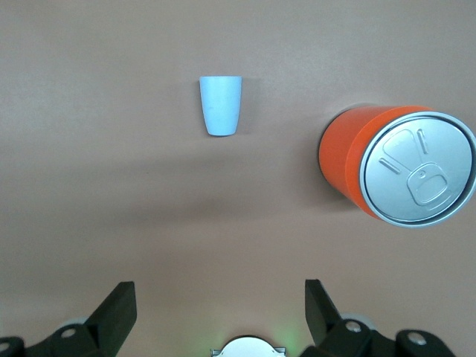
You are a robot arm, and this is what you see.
From one end to the other, the cup at (220, 91) is roughly 11 centimetres.
Side to side, the width of the cup at (220, 91) is about 7 centimetres.
The estimated distance from the cup at (220, 91) to the can at (400, 161) is 31 centimetres.
